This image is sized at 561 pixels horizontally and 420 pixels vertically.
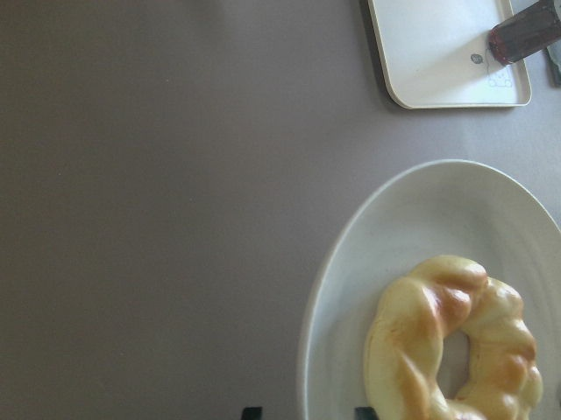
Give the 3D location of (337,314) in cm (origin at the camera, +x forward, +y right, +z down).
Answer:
(18.9, 2.6, 4.7)

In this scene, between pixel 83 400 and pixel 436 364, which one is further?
pixel 83 400

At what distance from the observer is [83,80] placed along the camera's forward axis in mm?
352

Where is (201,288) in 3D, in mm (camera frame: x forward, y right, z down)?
(373, -73, 69)

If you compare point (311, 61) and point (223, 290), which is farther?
point (311, 61)

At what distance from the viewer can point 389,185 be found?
19.8 centimetres

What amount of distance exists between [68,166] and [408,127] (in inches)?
15.53

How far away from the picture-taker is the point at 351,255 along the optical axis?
19.5 centimetres

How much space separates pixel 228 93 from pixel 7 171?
8.17 inches

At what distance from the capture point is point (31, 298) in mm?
312

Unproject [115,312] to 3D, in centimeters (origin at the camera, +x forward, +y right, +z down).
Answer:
(33.7, -13.7, 8.3)

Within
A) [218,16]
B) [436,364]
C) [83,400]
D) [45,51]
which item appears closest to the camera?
[436,364]

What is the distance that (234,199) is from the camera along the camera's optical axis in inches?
15.76

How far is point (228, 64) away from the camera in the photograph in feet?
1.376

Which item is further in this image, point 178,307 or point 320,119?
point 320,119

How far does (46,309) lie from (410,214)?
27.9 cm

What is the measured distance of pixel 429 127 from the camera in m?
0.543

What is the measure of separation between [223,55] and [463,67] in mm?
372

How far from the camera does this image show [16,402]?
0.297 m

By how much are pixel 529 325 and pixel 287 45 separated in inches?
14.29

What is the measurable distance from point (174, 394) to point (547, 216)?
0.310 metres

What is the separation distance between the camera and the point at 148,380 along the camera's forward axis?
1.119 ft

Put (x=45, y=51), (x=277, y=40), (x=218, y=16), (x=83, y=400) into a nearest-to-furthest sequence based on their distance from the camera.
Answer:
(x=83, y=400) < (x=45, y=51) < (x=218, y=16) < (x=277, y=40)
